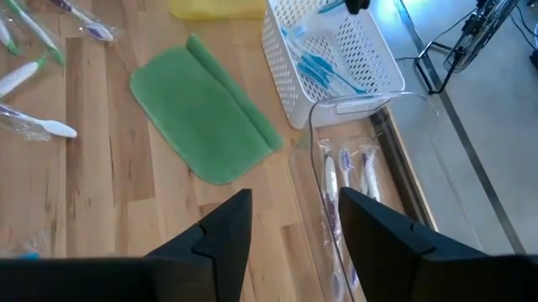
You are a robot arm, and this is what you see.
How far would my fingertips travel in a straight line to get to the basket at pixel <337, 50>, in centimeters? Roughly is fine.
That's about 39 cm.
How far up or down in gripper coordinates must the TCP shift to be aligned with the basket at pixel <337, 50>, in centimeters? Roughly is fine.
Go 5 cm up.
